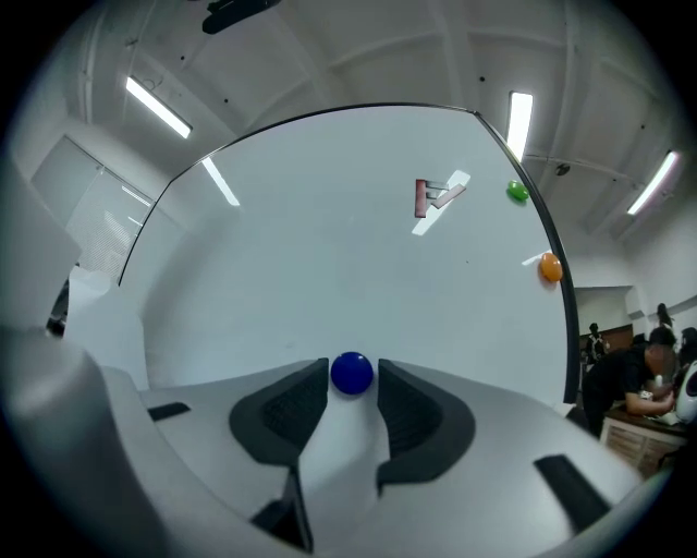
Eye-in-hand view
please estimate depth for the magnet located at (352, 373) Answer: That's 11.4 centimeters.
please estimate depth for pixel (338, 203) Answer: That's 17.1 centimeters.
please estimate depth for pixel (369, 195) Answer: That's 16.7 centimeters.
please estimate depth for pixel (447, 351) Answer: That's 10.5 centimeters.
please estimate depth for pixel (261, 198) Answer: That's 20.3 centimeters.
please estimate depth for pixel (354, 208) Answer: That's 16.4 centimeters.
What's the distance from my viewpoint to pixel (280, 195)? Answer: Estimated at 19.6 centimeters.
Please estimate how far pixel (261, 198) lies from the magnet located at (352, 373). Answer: The distance is about 24.0 centimeters.
